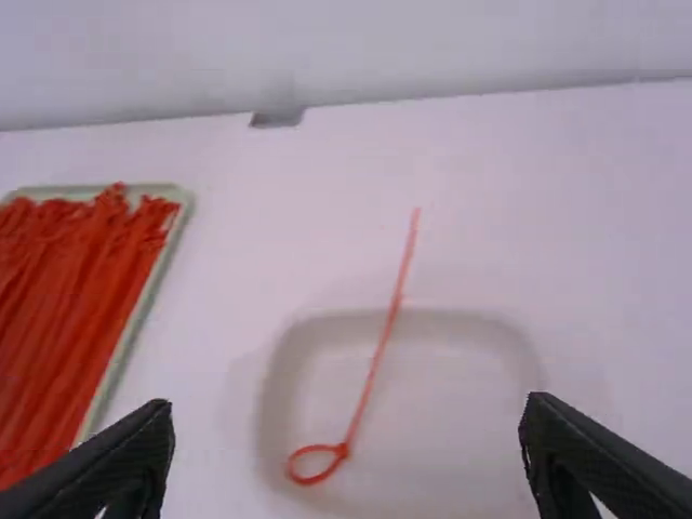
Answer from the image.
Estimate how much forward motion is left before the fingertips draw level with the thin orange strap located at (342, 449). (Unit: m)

Something like 0.135 m.

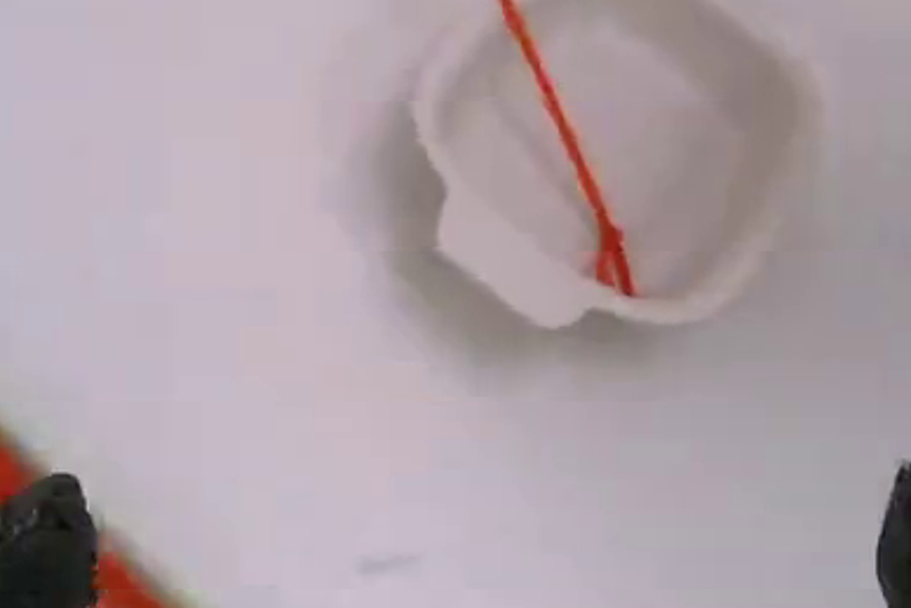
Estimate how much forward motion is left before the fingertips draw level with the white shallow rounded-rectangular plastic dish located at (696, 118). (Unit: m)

Something like 0.342 m.

